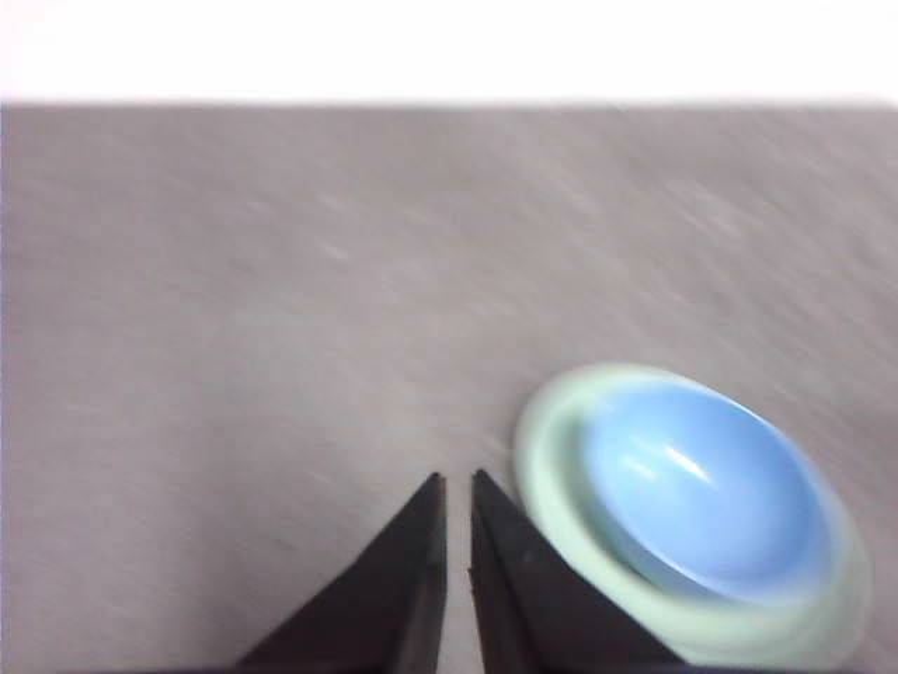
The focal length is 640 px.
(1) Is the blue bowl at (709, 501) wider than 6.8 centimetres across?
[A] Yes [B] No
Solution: A
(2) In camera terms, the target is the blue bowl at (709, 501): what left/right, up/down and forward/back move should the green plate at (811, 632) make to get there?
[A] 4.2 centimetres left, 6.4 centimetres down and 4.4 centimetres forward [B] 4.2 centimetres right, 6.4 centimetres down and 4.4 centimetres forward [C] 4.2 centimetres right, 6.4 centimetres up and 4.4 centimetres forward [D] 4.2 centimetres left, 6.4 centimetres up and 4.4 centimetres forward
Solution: D
